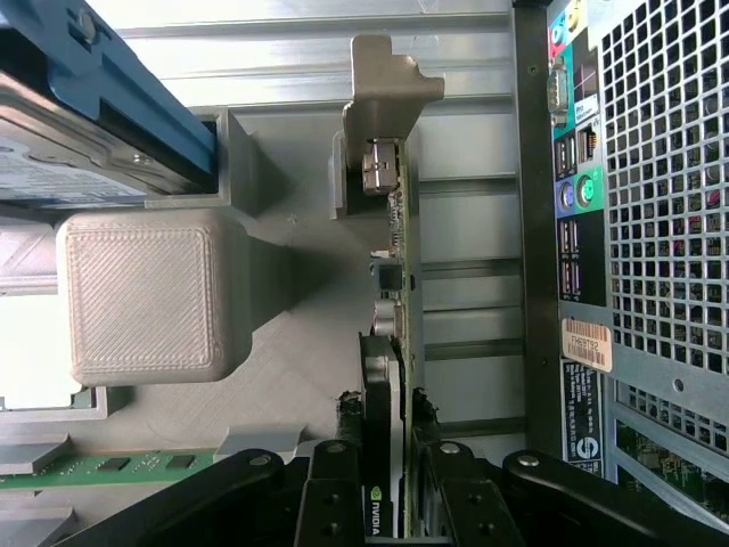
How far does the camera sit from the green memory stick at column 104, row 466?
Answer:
7.7 inches
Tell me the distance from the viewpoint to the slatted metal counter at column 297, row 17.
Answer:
8.4 inches
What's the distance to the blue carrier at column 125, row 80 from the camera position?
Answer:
4.1 inches
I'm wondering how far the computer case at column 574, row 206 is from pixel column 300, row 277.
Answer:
4.9 inches
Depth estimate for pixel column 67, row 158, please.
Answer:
4.7 inches
